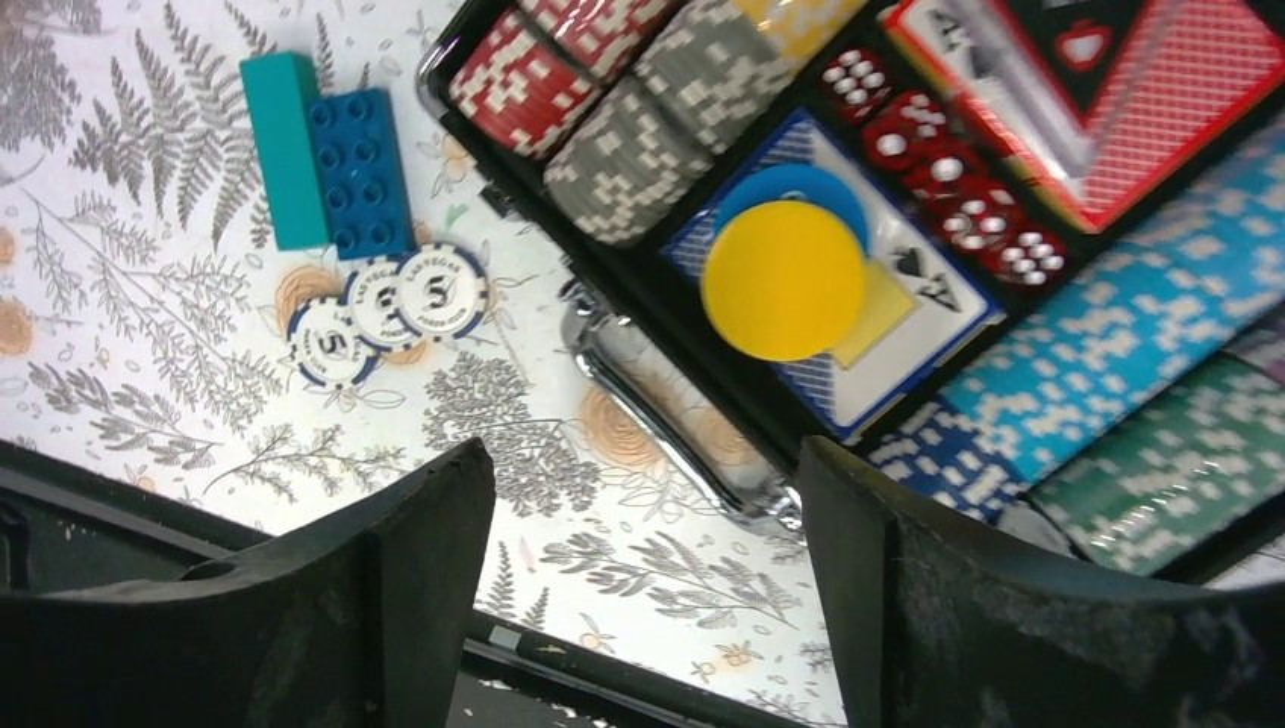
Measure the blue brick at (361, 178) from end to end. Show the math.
Actual size ≈ 6.2 cm
Edge pixels: (346, 95), (375, 256)
Apparent size = √((375 − 346)² + (256 − 95)²) = 164 px
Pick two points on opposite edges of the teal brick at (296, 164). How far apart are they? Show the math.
Actual size ≈ 7.5 cm
Edge pixels: (273, 53), (314, 246)
Apparent size = √((314 − 273)² + (246 − 53)²) = 197 px
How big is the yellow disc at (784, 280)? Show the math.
Actual size ≈ 5.0 cm
Edge pixels: (702, 280), (866, 280)
Apparent size = 866 − 702 = 164 px
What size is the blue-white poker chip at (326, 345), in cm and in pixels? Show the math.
Actual size ≈ 4.0 cm
Edge pixels: (300, 307), (354, 385)
Apparent size = √((354 − 300)² + (385 − 307)²) = 95 px
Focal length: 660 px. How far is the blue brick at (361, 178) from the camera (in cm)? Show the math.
Distance = focal length × actual size ÷ apparent size = 660 × 6.2 ÷ 164 = 25.0 cm
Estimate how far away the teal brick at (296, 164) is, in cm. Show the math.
Distance = focal length × actual size ÷ apparent size = 660 × 7.5 ÷ 197 = 25.1 cm
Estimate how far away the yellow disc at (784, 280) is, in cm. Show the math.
Distance = focal length × actual size ÷ apparent size = 660 × 5.0 ÷ 164 = 20.1 cm
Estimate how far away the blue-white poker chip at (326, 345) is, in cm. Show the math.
Distance = focal length × actual size ÷ apparent size = 660 × 4.0 ÷ 95 = 27.8 cm
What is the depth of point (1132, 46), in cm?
17.7
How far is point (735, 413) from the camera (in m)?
0.219
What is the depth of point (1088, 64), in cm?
17.8
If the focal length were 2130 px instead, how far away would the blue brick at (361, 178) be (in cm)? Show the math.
Distance = focal length × actual size ÷ apparent size = 2130 × 6.2 ÷ 164 = 80.5 cm
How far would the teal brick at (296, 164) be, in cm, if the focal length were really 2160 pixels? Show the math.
Distance = focal length × actual size ÷ apparent size = 2160 × 7.5 ÷ 197 = 82.2 cm
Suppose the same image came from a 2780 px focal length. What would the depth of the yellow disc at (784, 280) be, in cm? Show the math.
Distance = focal length × actual size ÷ apparent size = 2780 × 5.0 ÷ 164 = 84.8 cm
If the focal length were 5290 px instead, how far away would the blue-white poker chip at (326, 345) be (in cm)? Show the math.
Distance = focal length × actual size ÷ apparent size = 5290 × 4.0 ÷ 95 = 222.7 cm
